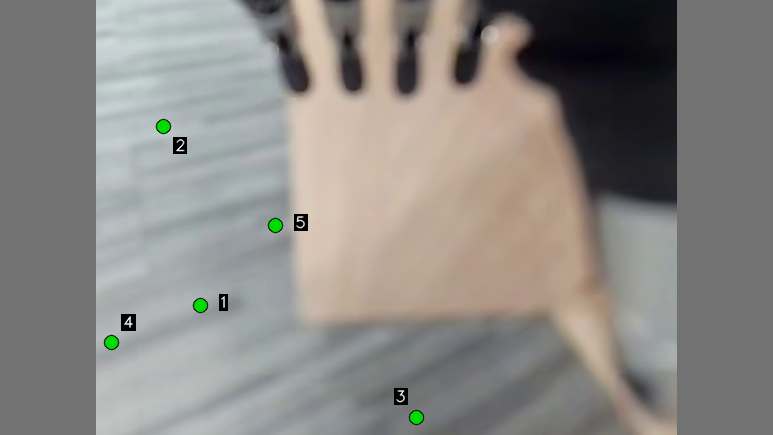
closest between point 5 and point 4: point 4
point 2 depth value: 65.5 centimeters
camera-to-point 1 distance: 48.0 centimeters
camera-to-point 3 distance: 42.5 centimeters
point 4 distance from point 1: 10.0 centimeters
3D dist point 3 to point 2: 60.0 centimeters
